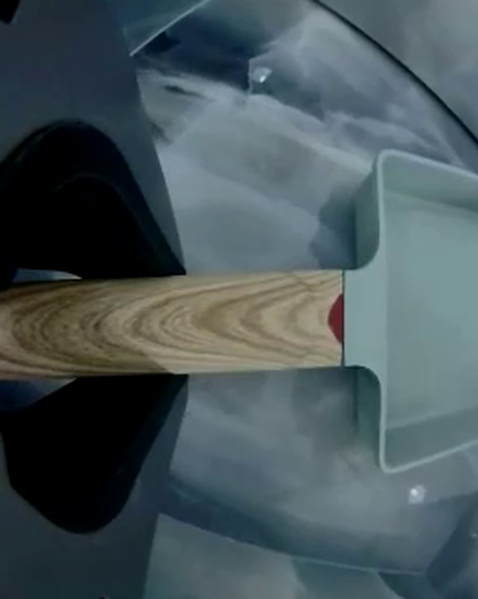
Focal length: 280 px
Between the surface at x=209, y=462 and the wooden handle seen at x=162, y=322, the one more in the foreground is the wooden handle seen at x=162, y=322.
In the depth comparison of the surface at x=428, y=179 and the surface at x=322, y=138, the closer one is the surface at x=428, y=179.
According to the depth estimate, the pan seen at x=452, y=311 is 131 millimeters from the camera.
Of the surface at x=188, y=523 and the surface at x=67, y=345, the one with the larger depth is the surface at x=188, y=523.
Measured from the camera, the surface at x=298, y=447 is 147 millimeters away.
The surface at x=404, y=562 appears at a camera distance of 146 millimeters.
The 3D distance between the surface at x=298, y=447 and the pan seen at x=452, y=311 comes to 122 millimeters.
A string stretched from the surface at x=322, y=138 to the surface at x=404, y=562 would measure 322 millimeters.
